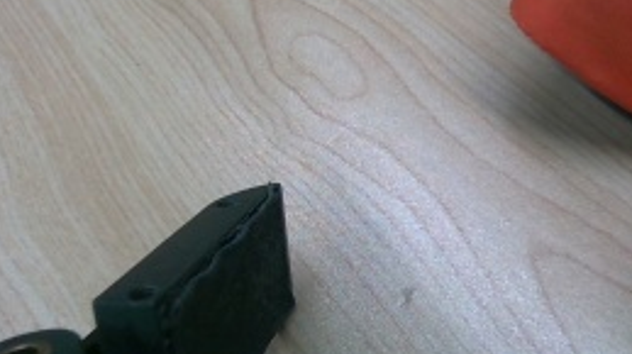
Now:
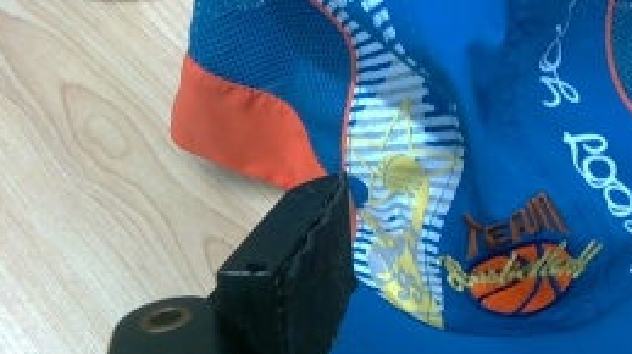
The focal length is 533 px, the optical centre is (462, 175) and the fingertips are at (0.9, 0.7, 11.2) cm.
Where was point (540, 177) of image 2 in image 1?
out of view
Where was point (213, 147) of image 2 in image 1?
[603, 46]
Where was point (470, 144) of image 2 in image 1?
out of view
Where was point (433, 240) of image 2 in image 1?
out of view
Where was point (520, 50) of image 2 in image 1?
out of view
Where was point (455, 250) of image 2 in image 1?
out of view
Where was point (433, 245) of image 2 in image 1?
out of view
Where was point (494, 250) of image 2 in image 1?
out of view
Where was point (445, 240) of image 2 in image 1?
out of view
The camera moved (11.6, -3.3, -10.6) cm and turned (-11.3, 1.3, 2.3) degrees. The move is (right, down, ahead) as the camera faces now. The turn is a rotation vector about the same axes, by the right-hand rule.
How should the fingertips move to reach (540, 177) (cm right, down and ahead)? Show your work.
In image 1: out of view, so can't triangulate
Depth by eye ≈ 14.4 cm
Right of the camera = (x − centre x) × depth / focal length = (540 − 462) × 14.4 / 533 = 2.1 cm
Down from the camera = (y − centre y) × depth / focal length = (177 − 175) × 14.4 / 533 = 0.1 cm
From the fingertips = (right, down, depth) − fingertips = (2.1, 0.1, 14.4) − (0.9, 0.7, 11.2) = (1.2, -0.6, 3.2) cm
Between the fingers? no
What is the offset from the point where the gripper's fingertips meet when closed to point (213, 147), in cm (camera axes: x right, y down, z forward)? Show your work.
In image 1: (603, 46)
Lens distortion: small
Without the rotation = (603, 46) rotated by (11.3, -1.3, -2.3) degrees = (592, -77)
Disparity in x = 592 − 213 = 379 px
Pixels from centre = 592 − 462 = 130 px
Depth = (focal length × move right − pixels from centre × move ahead) / disparity = (533 × 11.6 − 130 × (-10.6)) / 379 = (6182.8 − (-1378)) / 379 = 7560.8 / 379 = 19.9 cm
Right of the camera = (x − centre x) × depth / focal length = (213 − 462) × 19.9 / 533 = -9.3 cm
Down from the camera = (y − centre y) × depth / focal length = (147 − 175) × 19.9 / 533 = -1.0 cm
From the fingertips = (right, down, depth) − fingertips = (-9.3, -1.0, 19.9) − (0.9, 0.7, 11.2) = (-10.2, -1.7, 8.7) cm
Between the fingers? no
